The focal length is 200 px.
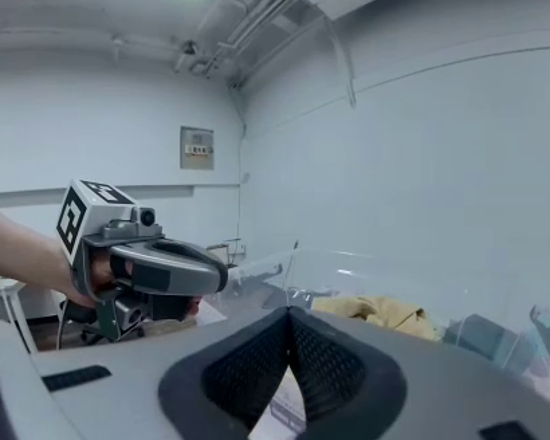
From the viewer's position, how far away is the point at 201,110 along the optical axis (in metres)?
2.45

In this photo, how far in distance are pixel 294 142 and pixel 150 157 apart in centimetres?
167.4

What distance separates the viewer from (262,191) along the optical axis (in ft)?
8.45

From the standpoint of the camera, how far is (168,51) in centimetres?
183.9

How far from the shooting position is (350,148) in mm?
1605

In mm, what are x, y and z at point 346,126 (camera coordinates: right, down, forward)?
(622, -818, 1602)

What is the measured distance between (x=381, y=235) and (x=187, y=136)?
247.5 cm

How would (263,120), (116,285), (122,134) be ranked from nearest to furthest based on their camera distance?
(116,285) → (122,134) → (263,120)

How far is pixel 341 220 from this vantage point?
1.76 metres

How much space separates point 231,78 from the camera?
2555 millimetres

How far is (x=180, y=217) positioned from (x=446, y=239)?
2.70 metres

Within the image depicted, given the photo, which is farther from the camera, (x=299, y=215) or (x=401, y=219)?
(x=299, y=215)

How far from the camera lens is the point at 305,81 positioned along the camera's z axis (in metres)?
1.88

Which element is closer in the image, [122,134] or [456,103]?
[456,103]

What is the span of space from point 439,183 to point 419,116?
506 millimetres

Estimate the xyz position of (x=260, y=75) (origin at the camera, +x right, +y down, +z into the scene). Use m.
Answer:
(-0.221, -1.957, 2.394)

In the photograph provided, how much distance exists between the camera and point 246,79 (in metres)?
2.52

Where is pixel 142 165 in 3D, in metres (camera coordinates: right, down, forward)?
(-1.533, -0.609, 2.094)

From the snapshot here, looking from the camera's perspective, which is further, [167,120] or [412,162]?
[167,120]

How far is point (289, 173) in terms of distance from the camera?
86.29 inches

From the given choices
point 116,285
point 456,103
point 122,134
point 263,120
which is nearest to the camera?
point 116,285

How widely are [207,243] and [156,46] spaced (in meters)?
2.45

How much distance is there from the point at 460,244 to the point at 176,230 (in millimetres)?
2823
